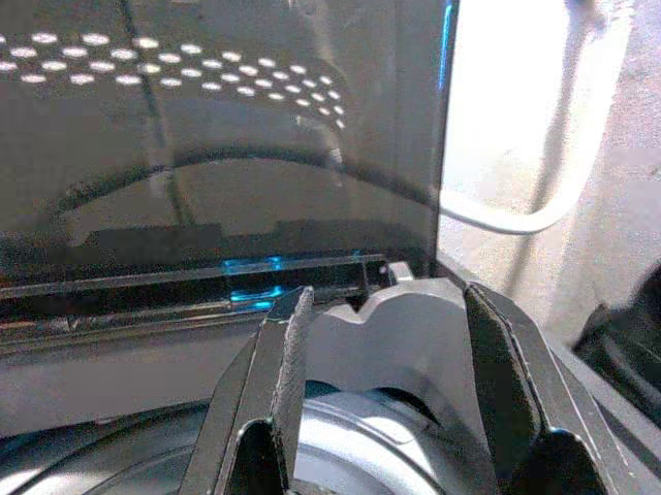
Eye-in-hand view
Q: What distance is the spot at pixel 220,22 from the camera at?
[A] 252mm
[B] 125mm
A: [A]
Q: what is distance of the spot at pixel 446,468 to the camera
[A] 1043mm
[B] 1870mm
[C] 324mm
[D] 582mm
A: [C]
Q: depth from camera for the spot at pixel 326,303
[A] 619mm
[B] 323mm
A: [B]
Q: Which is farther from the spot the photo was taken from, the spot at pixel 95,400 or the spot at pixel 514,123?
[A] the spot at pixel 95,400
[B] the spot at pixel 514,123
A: [B]
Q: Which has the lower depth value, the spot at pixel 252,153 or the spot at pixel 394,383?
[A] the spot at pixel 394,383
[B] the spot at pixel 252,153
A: [B]
